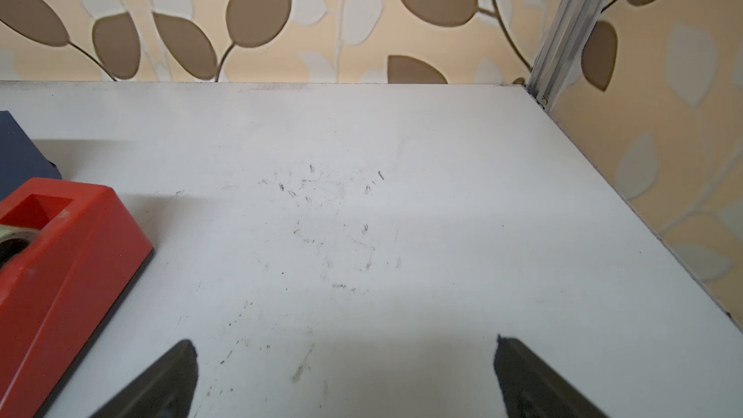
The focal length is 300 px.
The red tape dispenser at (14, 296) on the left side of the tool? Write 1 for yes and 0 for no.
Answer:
1
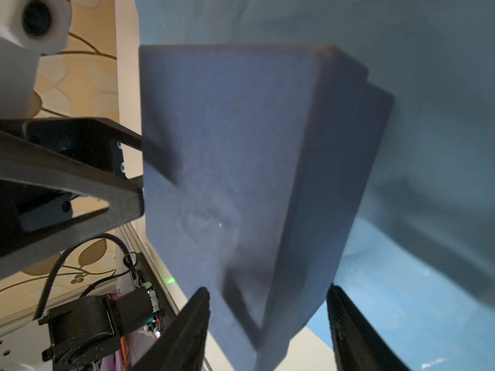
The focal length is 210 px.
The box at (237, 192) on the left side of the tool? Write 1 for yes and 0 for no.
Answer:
1
